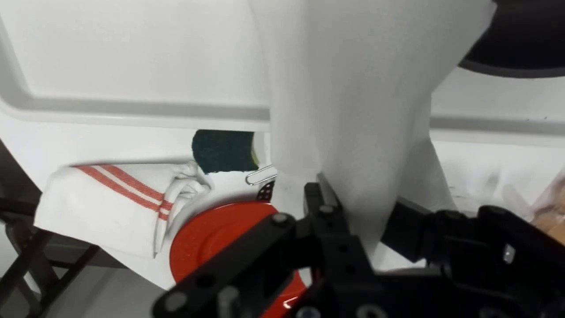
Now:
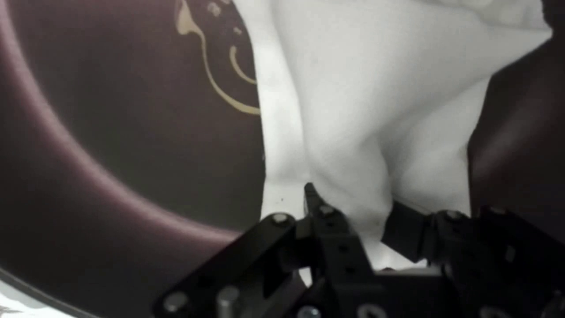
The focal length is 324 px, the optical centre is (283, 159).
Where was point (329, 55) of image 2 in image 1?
out of view
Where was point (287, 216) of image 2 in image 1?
on the gripper
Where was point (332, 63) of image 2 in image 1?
out of view
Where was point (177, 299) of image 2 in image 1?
on the gripper
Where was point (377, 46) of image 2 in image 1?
out of view
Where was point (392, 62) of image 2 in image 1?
out of view
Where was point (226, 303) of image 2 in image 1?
on the gripper
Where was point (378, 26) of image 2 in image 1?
out of view
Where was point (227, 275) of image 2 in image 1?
on the gripper
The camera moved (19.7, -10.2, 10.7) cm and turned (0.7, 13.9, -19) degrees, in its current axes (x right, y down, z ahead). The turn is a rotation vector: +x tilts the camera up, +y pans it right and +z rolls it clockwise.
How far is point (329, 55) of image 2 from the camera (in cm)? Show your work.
Match in image 1: out of view, so can't triangulate
Depth: about 12.5 cm
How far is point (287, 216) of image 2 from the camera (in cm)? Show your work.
Match in image 1: it moves with the camera, so can't triangulate
Depth: about 12.2 cm
